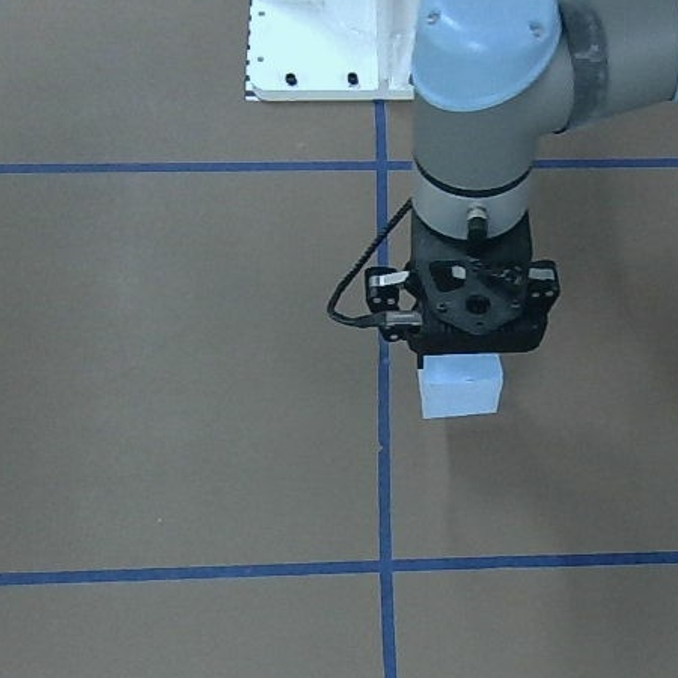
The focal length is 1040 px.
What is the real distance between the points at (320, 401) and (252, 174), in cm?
25.1
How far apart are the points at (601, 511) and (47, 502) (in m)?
0.452
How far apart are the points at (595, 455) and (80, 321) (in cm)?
46.5
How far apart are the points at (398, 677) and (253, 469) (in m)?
0.209
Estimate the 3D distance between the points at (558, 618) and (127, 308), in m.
0.463
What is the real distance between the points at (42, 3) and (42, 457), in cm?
51.0
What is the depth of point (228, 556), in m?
0.831
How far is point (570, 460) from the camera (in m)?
0.877
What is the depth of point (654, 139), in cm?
102.1
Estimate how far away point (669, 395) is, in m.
0.913
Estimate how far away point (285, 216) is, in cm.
96.7
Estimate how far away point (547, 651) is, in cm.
81.2
